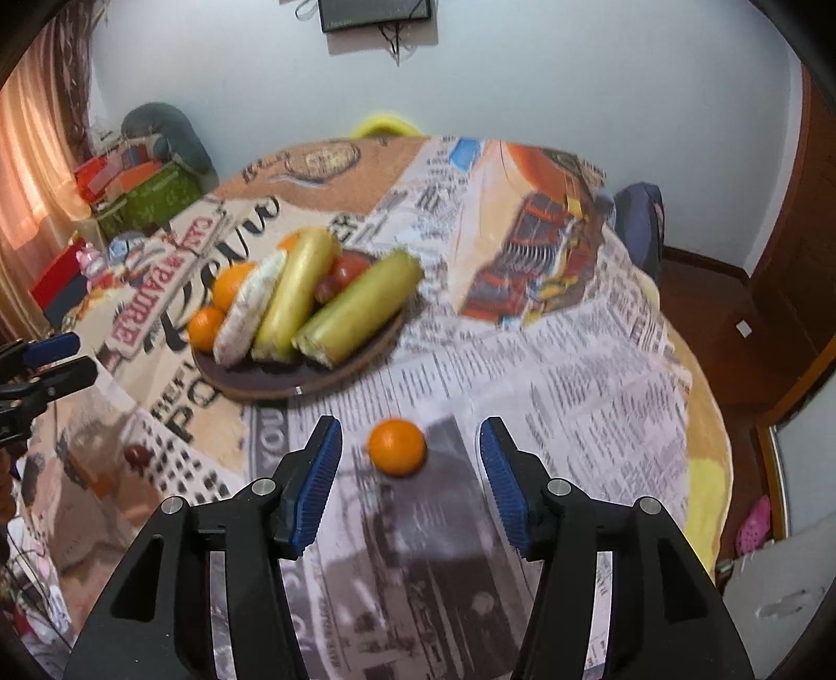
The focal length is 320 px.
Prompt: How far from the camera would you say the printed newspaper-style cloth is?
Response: Roughly 9.8 inches

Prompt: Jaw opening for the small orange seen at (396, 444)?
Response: Roughly 1.3 inches

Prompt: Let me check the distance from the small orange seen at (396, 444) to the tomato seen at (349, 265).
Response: Roughly 5.9 inches

